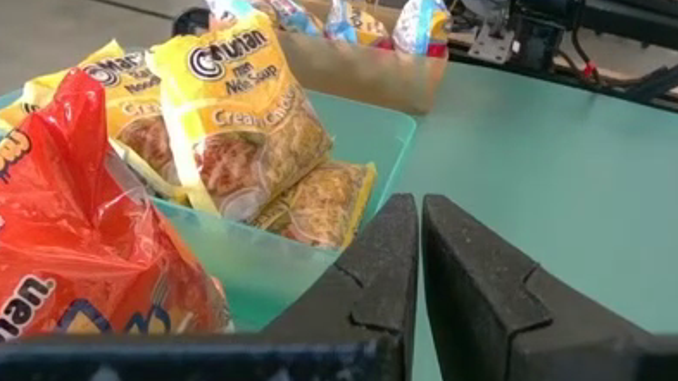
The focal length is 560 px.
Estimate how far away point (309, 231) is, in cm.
33.0
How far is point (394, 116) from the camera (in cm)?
43.3
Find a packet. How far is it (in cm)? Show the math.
Pixel: (247, 133)
Edges: (193, 36), (273, 197)
Apparent size = sqrt((273 - 193)^2 + (197 - 36)^2) = 180 px
Actual size ≈ 10.5 cm
Depth = focal length * actual size / apparent size = 560 * 10.5 / 180 = 32.7 cm
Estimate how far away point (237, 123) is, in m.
0.319
